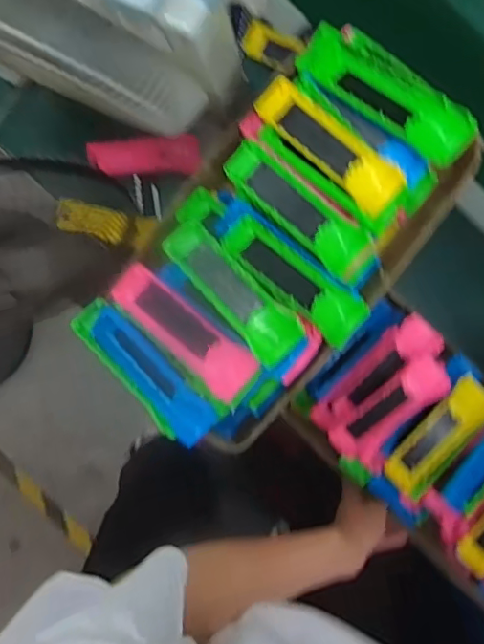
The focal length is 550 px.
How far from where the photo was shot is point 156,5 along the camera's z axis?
34.8cm

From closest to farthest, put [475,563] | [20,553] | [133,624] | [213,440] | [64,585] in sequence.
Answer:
[133,624], [64,585], [213,440], [475,563], [20,553]

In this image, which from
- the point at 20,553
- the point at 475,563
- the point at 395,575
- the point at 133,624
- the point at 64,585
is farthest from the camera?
the point at 20,553

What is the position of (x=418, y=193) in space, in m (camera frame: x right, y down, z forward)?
(0.191, -0.139, 0.571)

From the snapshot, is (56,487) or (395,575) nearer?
(395,575)

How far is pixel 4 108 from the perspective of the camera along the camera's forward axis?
794 mm

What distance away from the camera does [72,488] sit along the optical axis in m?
1.74

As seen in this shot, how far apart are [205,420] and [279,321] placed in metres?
0.13

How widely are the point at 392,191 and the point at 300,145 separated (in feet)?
0.33

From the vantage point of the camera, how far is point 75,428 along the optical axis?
174.3 cm

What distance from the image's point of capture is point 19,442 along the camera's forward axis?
1.75 meters

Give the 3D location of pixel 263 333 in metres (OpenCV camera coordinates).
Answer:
(0.021, 0.011, 0.518)

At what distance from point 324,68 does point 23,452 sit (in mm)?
1563

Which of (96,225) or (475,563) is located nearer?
(475,563)

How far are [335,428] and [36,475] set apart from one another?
132.3 cm

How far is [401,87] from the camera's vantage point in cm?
50.9

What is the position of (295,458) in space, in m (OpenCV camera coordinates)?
(0.104, 0.260, 1.076)

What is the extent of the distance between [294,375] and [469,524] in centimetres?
35.2

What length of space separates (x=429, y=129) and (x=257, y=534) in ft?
2.75

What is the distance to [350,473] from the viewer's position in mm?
729

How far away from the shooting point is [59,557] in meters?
1.71

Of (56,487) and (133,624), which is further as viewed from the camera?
(56,487)

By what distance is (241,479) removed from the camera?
110.7 cm
